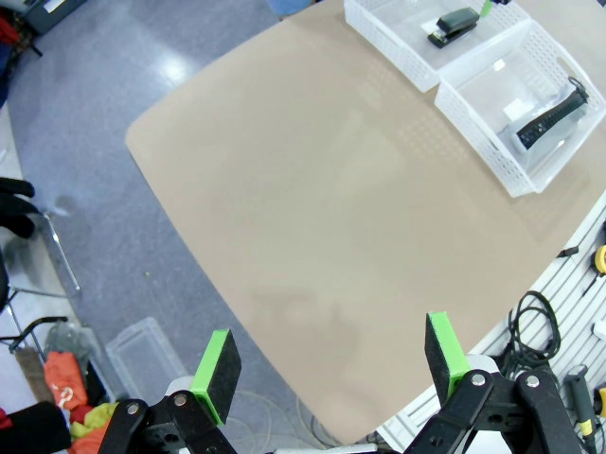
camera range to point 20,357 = 115 centimetres
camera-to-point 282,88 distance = 50 centimetres
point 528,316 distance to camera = 56 centimetres
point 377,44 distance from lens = 50 centimetres
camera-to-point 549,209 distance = 46 centimetres
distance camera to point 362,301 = 45 centimetres
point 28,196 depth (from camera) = 134 centimetres
